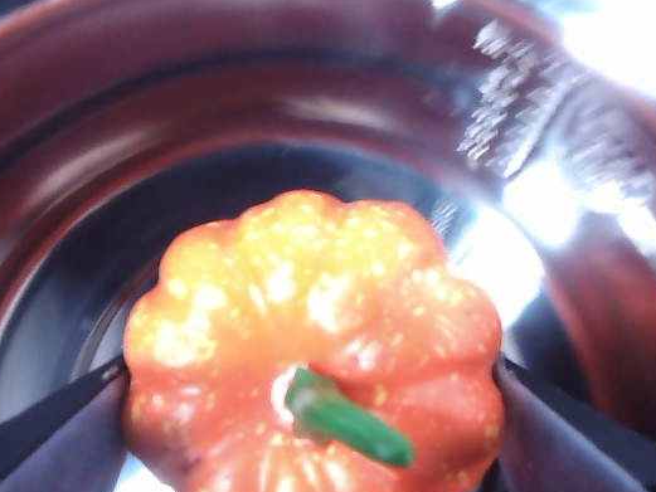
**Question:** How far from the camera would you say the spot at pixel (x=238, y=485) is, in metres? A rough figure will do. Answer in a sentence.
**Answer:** The spot at pixel (x=238, y=485) lies at roughly 0.10 m from the camera.

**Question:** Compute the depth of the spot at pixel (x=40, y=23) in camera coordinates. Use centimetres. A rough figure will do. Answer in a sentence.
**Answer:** The spot at pixel (x=40, y=23) sits 13 cm from the camera.

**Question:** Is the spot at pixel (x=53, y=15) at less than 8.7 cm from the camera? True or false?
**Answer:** False.

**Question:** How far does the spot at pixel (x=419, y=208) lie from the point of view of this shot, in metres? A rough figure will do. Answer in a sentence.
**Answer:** The spot at pixel (x=419, y=208) sits 0.18 m from the camera.

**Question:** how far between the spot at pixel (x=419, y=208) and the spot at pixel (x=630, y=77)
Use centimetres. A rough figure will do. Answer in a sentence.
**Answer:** From the spot at pixel (x=419, y=208) to the spot at pixel (x=630, y=77) it is 7 cm.

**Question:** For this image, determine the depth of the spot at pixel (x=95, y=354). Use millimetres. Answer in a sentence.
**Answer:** From where the picture was taken, the spot at pixel (x=95, y=354) is about 180 mm away.

